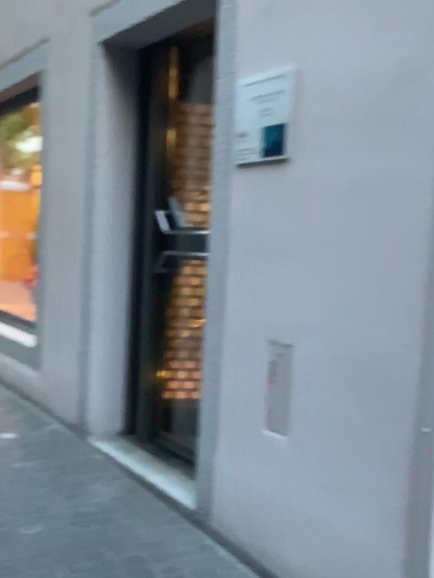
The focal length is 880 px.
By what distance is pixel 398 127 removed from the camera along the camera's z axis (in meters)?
2.47

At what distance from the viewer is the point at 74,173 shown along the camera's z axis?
4963 mm

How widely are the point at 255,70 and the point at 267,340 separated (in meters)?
0.98

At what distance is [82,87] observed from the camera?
16.0ft

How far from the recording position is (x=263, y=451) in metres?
3.10

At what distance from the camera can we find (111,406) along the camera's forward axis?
4.76 metres

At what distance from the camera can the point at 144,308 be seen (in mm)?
4734

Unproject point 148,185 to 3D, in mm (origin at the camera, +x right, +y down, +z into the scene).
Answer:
(-354, -537, 4617)

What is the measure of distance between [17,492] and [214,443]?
991 mm

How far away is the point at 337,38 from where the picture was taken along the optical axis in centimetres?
274

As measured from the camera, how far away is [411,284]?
2402 millimetres

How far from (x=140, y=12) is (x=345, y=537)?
271 cm

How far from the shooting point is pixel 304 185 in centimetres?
291

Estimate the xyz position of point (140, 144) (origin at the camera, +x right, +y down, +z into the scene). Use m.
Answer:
(-0.40, -0.75, 4.64)

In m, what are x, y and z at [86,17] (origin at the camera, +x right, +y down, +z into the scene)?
(-0.70, -1.46, 4.83)
